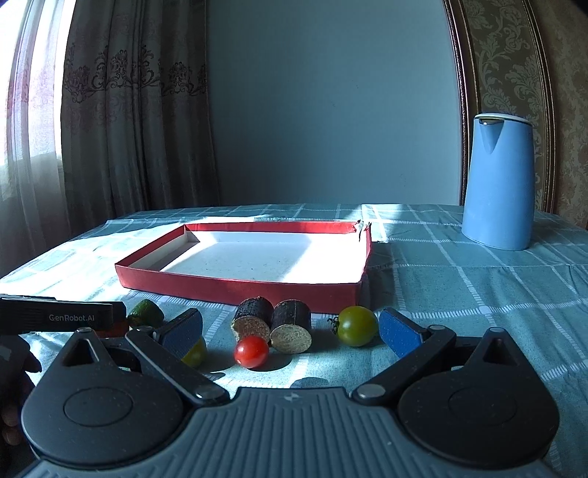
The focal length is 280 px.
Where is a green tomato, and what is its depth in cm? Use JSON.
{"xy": [357, 325], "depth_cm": 20.6}
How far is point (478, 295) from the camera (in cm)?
25.1
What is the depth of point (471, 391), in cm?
4.9
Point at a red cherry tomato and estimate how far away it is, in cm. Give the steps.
Location: (252, 350)
Edges: (238, 342), (265, 361)
Size in pixels = √((265 − 238)² + (361 − 342)²) = 33 px
Real size ≈ 2.5 cm
Depth = focal length × real size / size in pixels = 280 × 2.5 / 33 = 21.2 cm
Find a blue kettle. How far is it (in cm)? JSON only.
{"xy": [497, 180], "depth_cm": 35.5}
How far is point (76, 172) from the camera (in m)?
0.80
